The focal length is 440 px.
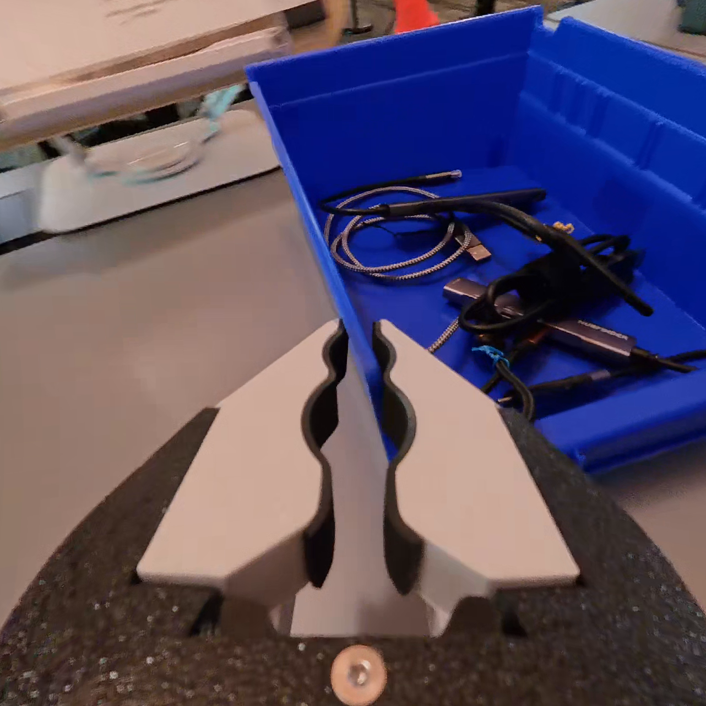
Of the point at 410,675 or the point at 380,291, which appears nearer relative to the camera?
the point at 410,675

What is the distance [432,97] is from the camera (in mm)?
335

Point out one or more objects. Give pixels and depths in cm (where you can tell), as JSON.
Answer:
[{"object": "grey hub", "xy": [571, 329], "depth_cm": 22.8}, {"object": "blue bin", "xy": [691, 185], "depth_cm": 23.1}, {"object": "braided cable", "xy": [394, 237]}]

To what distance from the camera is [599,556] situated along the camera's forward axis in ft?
0.213

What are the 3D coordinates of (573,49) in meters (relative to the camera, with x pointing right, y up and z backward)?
(0.143, 0.194, -0.293)

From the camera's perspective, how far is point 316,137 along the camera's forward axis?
33.1 centimetres

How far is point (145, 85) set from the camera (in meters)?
0.303

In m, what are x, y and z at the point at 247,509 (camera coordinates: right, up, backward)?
(-0.017, -0.026, -0.073)

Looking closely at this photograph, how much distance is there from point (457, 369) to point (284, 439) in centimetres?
16.5

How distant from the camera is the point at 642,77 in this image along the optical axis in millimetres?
249

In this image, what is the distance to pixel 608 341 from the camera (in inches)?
8.57

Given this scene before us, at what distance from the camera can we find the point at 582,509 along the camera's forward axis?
2.84 inches

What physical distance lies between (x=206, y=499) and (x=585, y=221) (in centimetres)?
31.6

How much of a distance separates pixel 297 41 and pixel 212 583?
0.395m

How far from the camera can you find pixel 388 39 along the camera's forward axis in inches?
11.91

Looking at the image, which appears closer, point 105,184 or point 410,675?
point 410,675

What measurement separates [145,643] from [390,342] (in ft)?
0.276

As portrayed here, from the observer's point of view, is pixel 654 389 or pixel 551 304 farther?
pixel 551 304
